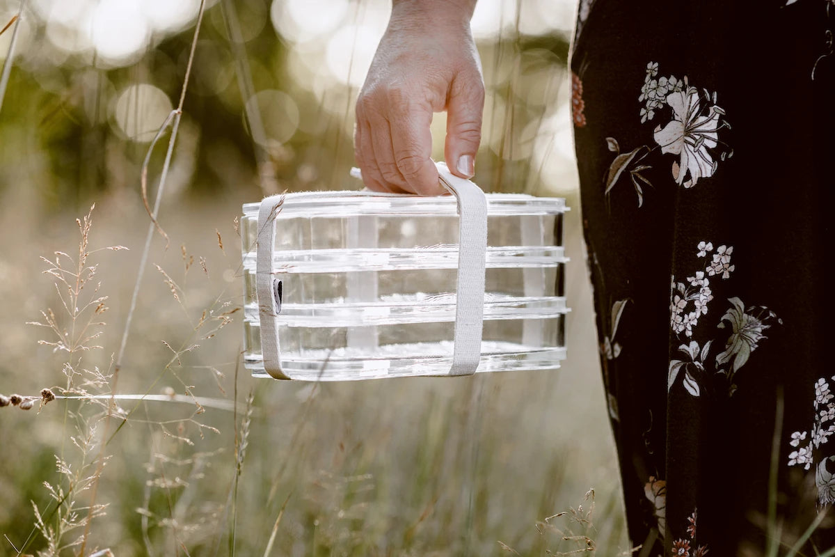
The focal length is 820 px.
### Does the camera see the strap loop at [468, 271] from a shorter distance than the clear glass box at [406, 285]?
Yes

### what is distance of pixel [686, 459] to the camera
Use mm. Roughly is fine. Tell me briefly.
467 millimetres.

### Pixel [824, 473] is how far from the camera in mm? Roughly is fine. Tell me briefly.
Approximately 466 millimetres.

